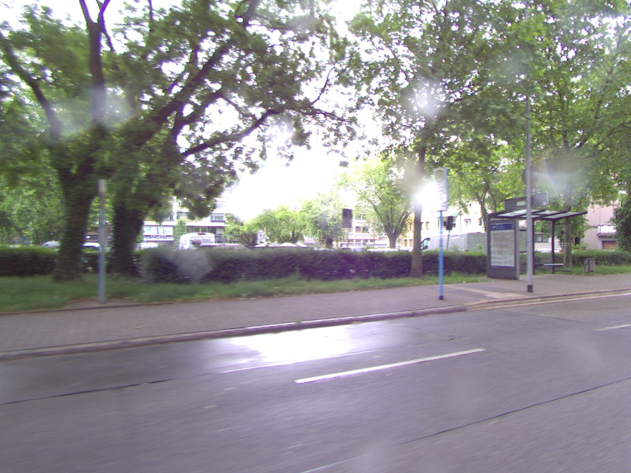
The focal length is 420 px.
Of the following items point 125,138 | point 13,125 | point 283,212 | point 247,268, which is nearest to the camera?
point 125,138

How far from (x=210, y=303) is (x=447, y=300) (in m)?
5.85

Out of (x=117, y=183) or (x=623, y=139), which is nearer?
(x=117, y=183)

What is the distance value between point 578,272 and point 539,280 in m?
4.60

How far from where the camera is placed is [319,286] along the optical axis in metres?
12.5

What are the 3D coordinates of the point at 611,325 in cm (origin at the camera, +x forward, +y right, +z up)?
(742, 549, -159)

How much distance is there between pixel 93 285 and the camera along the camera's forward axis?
11732 mm

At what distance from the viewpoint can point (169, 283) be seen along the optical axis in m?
11.2

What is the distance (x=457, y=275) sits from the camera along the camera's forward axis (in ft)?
50.7

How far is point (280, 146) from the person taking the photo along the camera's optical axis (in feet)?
88.5

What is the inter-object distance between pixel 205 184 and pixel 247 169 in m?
7.33

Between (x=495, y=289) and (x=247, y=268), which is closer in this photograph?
(x=495, y=289)

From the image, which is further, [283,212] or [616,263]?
[283,212]

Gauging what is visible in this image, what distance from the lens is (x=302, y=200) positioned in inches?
2761

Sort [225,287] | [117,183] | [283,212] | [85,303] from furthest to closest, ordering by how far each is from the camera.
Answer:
[283,212]
[225,287]
[117,183]
[85,303]

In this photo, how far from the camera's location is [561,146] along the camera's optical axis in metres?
20.5

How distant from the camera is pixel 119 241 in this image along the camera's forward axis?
17.0 meters

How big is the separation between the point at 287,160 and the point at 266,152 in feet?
5.05

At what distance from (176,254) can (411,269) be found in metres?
8.71

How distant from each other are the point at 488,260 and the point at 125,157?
45.9ft

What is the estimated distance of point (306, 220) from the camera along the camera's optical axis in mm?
67342

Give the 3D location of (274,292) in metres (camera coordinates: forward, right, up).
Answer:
(11.64, -1.11, -1.49)

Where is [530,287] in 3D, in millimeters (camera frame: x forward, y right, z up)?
(12606, 6706, -1527)
